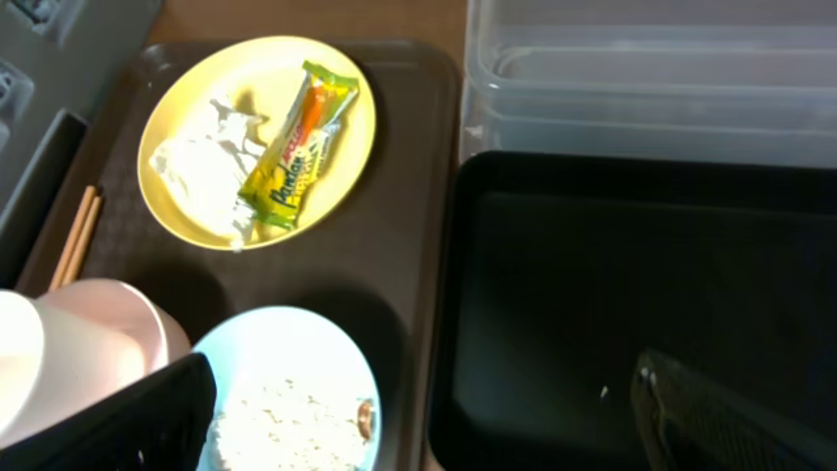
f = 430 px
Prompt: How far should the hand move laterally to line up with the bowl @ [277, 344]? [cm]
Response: left: 8.4

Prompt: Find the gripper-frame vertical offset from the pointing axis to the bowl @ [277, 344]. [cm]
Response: down: 9.7

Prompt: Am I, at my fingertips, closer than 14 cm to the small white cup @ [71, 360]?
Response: No

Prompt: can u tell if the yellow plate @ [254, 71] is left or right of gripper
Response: left

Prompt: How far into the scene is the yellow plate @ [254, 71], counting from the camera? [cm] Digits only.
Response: 35.3

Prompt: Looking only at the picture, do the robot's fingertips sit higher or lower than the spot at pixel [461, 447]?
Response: Higher

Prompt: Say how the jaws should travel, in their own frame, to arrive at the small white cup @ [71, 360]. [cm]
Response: left: 17.8, down: 7.8, forward: 9.7

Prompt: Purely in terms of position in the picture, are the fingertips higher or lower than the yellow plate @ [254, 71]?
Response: Lower

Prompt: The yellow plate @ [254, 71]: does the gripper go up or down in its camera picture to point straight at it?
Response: up

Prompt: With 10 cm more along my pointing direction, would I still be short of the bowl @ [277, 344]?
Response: Yes

